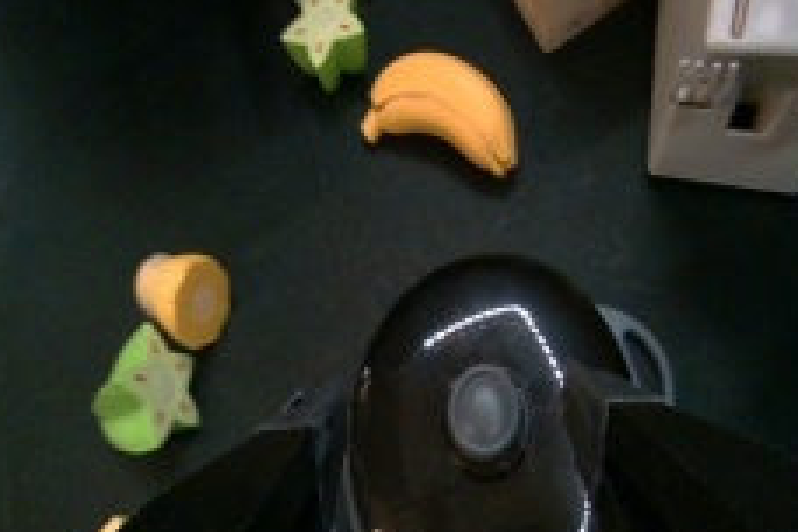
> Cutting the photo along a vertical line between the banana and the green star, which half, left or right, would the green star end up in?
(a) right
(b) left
(b)
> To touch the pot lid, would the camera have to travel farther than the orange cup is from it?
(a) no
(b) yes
(a)
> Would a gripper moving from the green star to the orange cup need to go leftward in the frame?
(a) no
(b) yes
(b)
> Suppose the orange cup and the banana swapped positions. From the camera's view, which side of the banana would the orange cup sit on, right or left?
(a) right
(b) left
(a)
